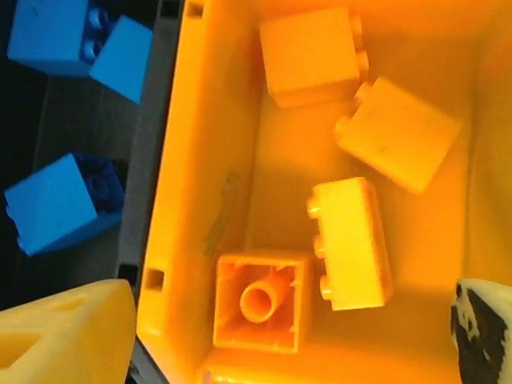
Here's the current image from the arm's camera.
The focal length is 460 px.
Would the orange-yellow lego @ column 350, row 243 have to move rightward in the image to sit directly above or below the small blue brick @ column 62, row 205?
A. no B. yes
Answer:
A. no
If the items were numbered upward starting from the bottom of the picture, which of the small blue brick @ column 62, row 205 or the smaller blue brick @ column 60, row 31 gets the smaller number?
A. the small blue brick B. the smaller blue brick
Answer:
A. the small blue brick
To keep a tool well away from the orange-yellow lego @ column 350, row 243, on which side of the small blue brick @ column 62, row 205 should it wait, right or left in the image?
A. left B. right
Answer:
A. left
